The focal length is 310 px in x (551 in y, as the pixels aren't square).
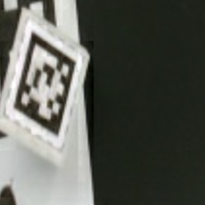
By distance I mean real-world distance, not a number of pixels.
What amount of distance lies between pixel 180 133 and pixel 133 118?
0.090 ft

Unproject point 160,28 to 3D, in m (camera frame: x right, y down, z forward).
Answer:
(0.032, -0.023, 0.167)

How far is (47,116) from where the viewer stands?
0.135 metres

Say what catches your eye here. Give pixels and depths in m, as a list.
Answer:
- tag [44,83]: 0.134 m

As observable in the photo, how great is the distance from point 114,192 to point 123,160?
0.011 metres

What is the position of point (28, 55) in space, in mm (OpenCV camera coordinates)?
(-31, -11, 132)

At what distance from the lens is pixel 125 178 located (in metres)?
0.171

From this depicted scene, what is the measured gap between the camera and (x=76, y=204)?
0.170m

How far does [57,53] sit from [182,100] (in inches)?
2.96

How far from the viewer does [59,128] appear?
136 millimetres

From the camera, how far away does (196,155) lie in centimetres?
17.4

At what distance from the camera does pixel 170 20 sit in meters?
0.167

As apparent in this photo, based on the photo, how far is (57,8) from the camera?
0.530 ft

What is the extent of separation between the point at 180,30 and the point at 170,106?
0.025m

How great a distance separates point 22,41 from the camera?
13.2cm
